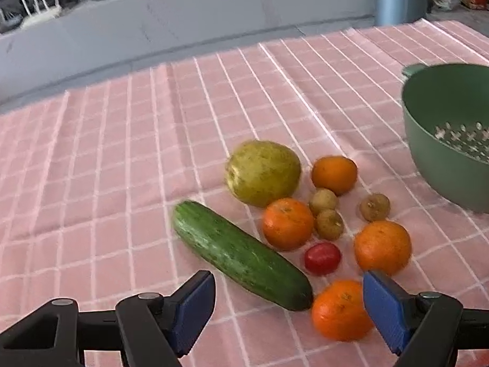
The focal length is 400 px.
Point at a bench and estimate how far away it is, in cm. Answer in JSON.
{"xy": [47, 169], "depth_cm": 43.7}
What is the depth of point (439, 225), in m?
0.342
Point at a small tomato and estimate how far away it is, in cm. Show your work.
Pixel: (322, 258)
Opposite edges: (309, 246), (334, 271)
Size in the image = √((334 - 309)² + (271 - 246)²) = 35 px
Actual size ≈ 2.9 cm
Depth = focal length × actual size / size in the image = 400 × 2.9 / 35 = 33.1 cm
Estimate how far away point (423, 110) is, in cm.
41.4
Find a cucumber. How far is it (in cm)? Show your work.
Pixel: (239, 254)
Opposite edges: (228, 277), (255, 238)
Size in the image = √((255 - 228)² + (277 - 238)²) = 47 px
Actual size ≈ 3.6 cm
Depth = focal length × actual size / size in the image = 400 × 3.6 / 47 = 30.6 cm
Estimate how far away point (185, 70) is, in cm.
60.4
